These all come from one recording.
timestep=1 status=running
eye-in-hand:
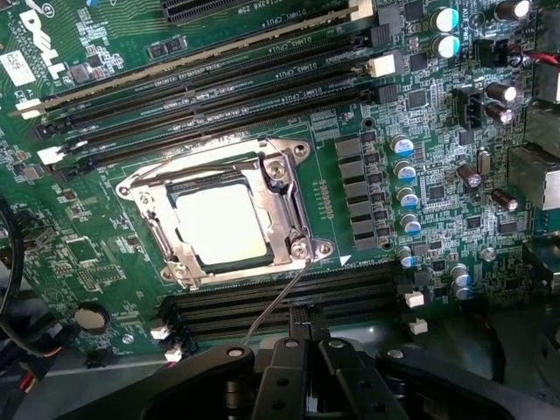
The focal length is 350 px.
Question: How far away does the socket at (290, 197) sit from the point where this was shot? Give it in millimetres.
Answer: 166 millimeters

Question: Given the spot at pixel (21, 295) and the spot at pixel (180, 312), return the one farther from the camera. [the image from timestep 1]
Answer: The spot at pixel (21, 295)

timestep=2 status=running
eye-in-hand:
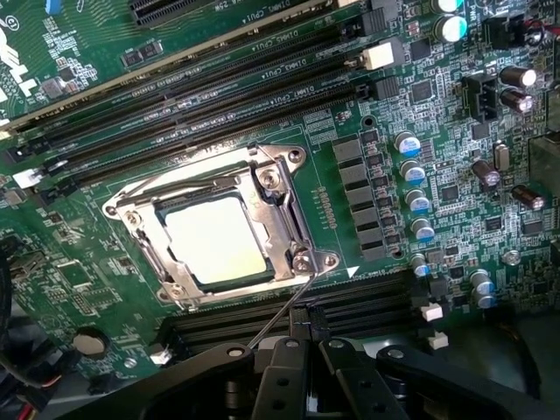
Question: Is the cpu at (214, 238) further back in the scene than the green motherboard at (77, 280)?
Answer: No

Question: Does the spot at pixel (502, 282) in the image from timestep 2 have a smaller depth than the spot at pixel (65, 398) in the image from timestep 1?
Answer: Yes

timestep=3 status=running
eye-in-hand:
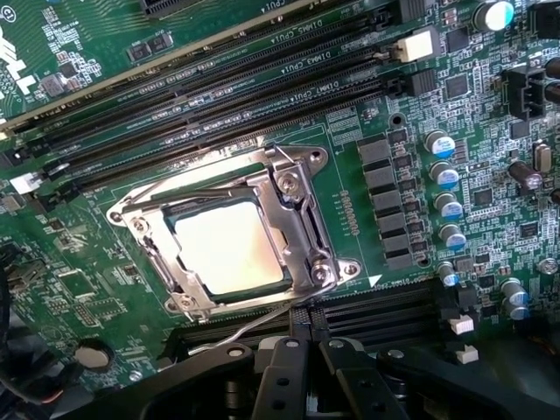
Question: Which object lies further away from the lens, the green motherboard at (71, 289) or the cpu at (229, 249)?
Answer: The green motherboard

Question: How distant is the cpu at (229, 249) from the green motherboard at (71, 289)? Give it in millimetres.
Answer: 99 millimeters

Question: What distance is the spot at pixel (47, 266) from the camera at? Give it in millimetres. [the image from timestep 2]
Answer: 192 millimeters

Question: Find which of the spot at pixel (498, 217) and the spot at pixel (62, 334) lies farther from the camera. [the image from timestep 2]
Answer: The spot at pixel (62, 334)

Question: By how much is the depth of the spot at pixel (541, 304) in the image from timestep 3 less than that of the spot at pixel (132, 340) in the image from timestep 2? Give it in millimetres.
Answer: 55 millimeters

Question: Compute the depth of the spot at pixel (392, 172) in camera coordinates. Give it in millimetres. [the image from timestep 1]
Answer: 163 millimeters

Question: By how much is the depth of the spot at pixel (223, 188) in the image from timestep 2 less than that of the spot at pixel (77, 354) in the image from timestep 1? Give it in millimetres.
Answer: 103 millimeters

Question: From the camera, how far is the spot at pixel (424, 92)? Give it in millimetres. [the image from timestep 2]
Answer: 130 millimeters

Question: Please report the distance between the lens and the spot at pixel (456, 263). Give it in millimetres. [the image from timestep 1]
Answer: 185 millimeters

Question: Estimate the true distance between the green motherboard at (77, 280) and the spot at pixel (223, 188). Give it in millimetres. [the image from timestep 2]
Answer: 112 millimeters

